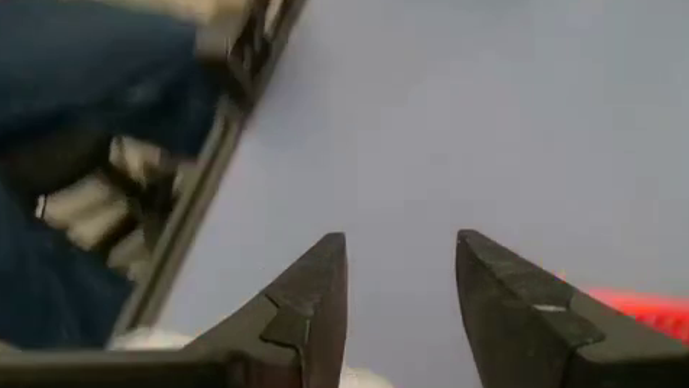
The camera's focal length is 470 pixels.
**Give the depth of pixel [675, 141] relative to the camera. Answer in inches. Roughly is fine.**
Roughly 11 in.

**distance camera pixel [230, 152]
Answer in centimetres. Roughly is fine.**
31 cm from the camera.

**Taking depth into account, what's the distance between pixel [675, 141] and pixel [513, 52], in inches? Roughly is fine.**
About 4 in apart.

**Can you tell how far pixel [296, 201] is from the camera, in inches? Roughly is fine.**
Estimated at 11 in.

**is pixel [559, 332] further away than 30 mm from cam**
yes

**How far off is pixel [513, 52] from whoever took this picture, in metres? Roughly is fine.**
I'd estimate 0.32 m.

